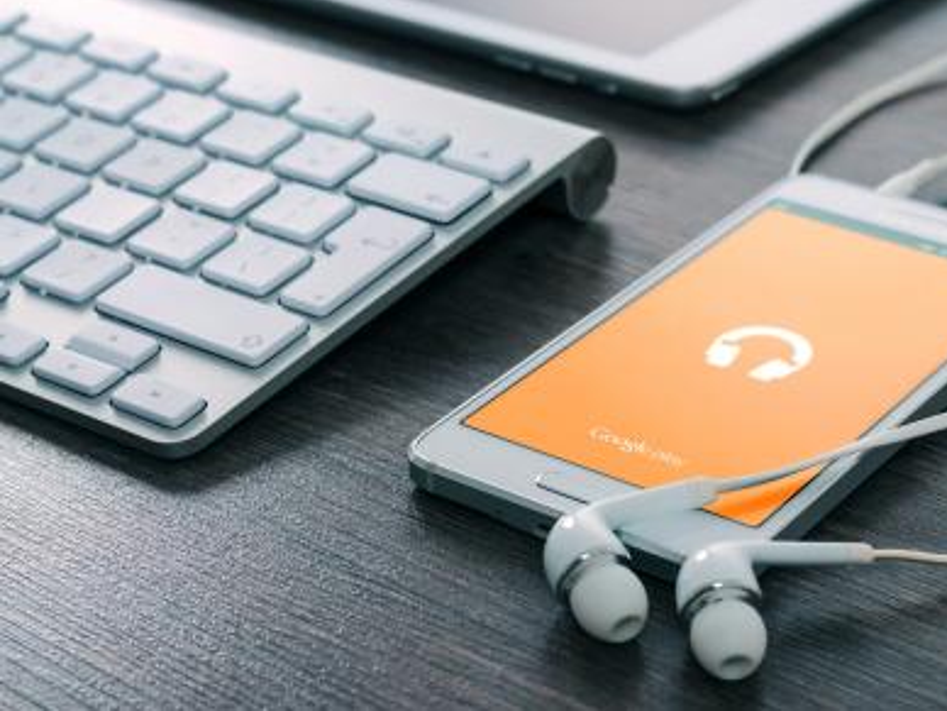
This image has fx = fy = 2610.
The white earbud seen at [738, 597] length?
3.2 cm
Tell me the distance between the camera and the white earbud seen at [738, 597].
42.6 cm
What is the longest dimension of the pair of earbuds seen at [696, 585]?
5.4 cm
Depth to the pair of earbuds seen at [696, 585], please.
42.6 cm
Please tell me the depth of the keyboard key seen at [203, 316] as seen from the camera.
49.4 cm
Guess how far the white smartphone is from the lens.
48.6 cm
